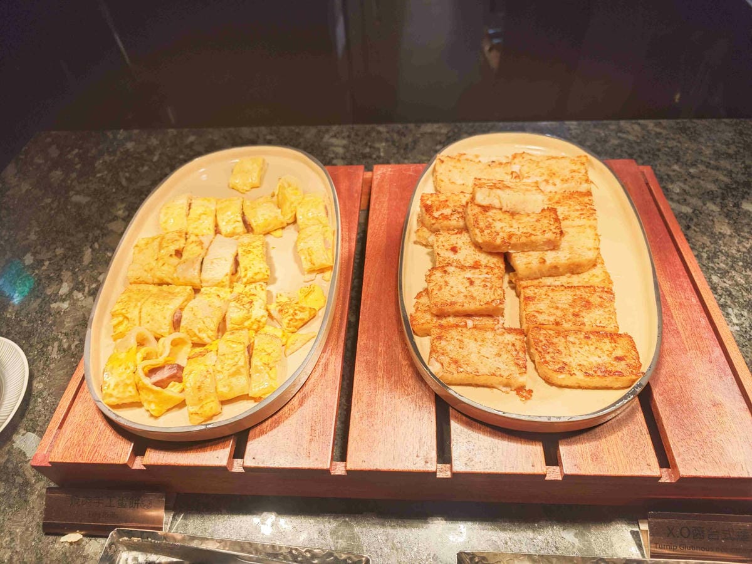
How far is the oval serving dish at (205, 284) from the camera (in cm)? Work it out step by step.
Edges: (211, 152), (211, 438)
Real span ≈ 28.3 cm
Span in pixels = 438 - 152 = 286 px
Focal length ≈ 500 px
Distance from the camera = focal length * real span / span in pixels = 500 * 28.3 / 286 = 49.5 cm
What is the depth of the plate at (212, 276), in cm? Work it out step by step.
Edges: (212, 152), (212, 438)
Real span ≈ 28.2 cm
Span in pixels = 438 - 152 = 286 px
Distance from the camera = focal length * real span / span in pixels = 500 * 28.2 / 286 = 49.3 cm
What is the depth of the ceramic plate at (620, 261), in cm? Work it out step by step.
Edges: (535, 132), (535, 433)
Real span ≈ 28.6 cm
Span in pixels = 433 - 132 = 301 px
Distance from the camera = focal length * real span / span in pixels = 500 * 28.6 / 301 = 47.5 cm
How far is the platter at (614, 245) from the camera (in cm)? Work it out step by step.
Edges: (530, 133), (530, 432)
Real span ≈ 28.5 cm
Span in pixels = 432 - 133 = 299 px
Distance from the camera = focal length * real span / span in pixels = 500 * 28.5 / 299 = 47.7 cm
